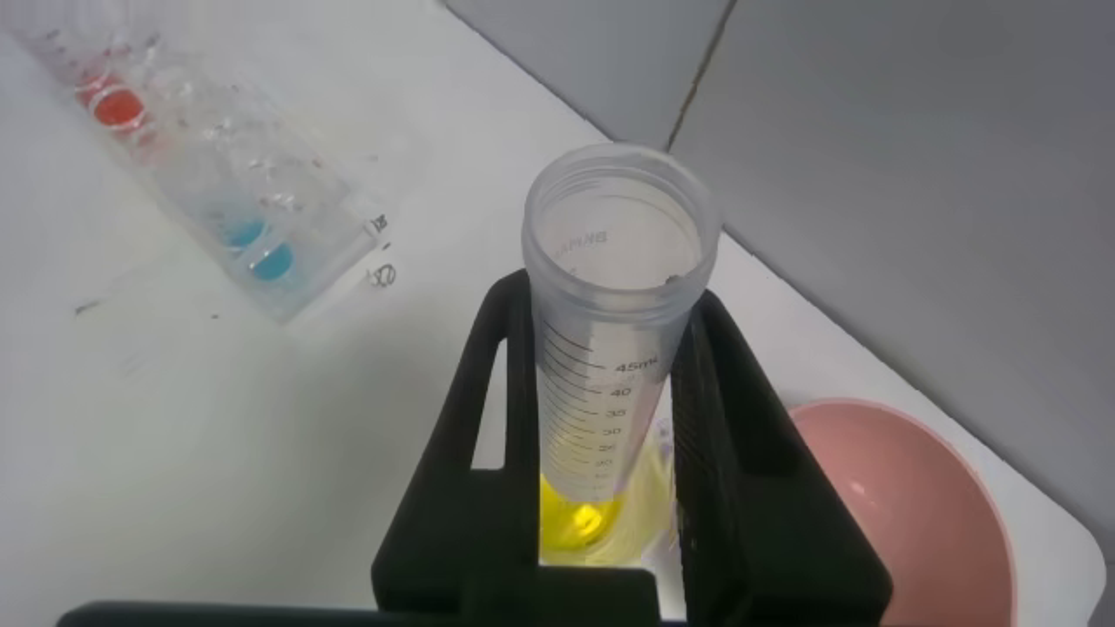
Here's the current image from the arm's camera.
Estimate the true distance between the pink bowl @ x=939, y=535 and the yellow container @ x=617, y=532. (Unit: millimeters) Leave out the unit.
176

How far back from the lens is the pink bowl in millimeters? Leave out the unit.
307

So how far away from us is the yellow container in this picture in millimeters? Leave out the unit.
337

